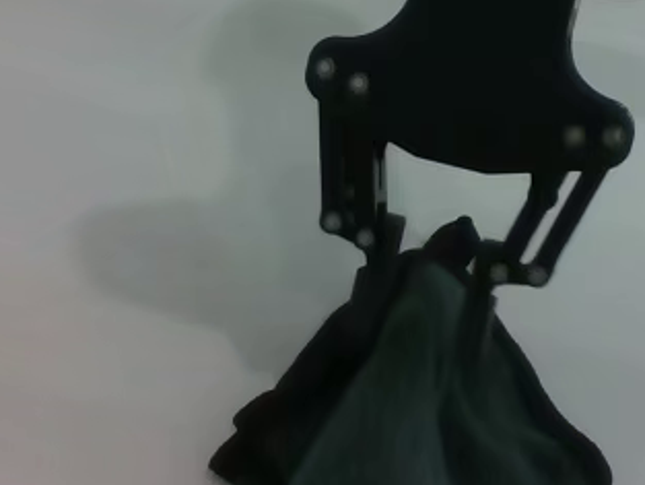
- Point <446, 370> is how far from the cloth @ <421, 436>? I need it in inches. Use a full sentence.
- The actual distance between the cloth @ <421, 436> and point <446, 370> is close to 1.1 in.
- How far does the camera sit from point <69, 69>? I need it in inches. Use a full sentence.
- The camera sees point <69, 69> at a depth of 20.1 in.
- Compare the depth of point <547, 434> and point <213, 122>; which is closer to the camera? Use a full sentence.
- For point <547, 434> versus point <213, 122>, closer to the camera is point <547, 434>.
